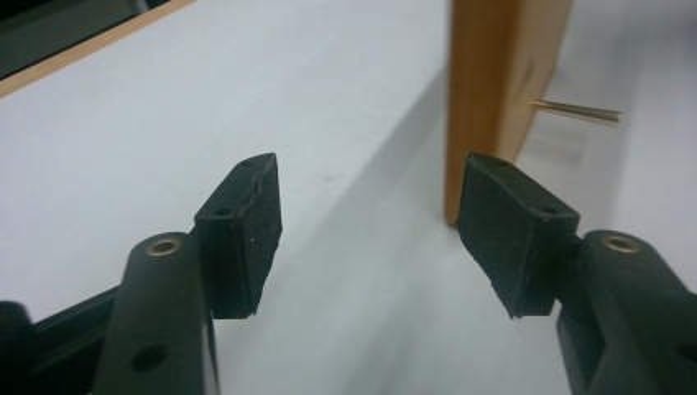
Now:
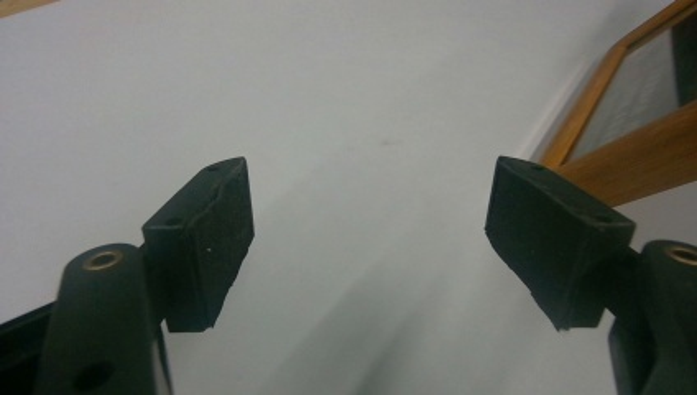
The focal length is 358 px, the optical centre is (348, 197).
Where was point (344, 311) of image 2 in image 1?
[297, 353]
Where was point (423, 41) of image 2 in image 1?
[367, 71]
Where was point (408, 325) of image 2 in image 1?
[359, 358]
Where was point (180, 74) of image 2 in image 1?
[138, 140]
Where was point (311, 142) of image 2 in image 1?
hidden
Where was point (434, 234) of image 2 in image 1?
[382, 262]
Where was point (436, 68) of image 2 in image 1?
[380, 95]
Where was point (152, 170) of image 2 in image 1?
[113, 239]
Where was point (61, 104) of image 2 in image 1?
[27, 187]
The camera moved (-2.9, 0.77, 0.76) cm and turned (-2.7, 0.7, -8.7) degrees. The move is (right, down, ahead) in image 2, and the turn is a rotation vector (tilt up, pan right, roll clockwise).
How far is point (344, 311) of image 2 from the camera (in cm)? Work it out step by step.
Same point in image 1: (297, 353)
Lens distortion: small
With the camera's turn undone = (297, 353) rotated by (2.7, -0.7, 8.7) degrees = (272, 324)
Shift in x = 272 - 344 = -72 px
Pixels from centre = 272 - 348 = -76 px
Depth = (focal length * move right - pixels from centre * move ahead) / shift = (358 * (-2.9) - (-76) * 0.76) / (-72) = (-1038.2 - (-57.76)) / (-72) = -980.44 / (-72) = 13.6 cm
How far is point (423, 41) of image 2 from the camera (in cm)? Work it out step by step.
Same point in image 1: (367, 71)
Lens distortion: small
With the camera's turn undone = (367, 71) rotated by (2.7, -0.7, 8.7) degrees = (383, 56)
Shift in x = 383 - 423 = -40 px
Pixels from centre = 383 - 348 = 35 px
Depth = (focal length * move right - pixels from centre * move ahead) / shift = (358 * (-2.9) - 35 * 0.76) / (-40) = (-1038.2 - 26.6) / (-40) = -1064.8 / (-40) = 26.6 cm
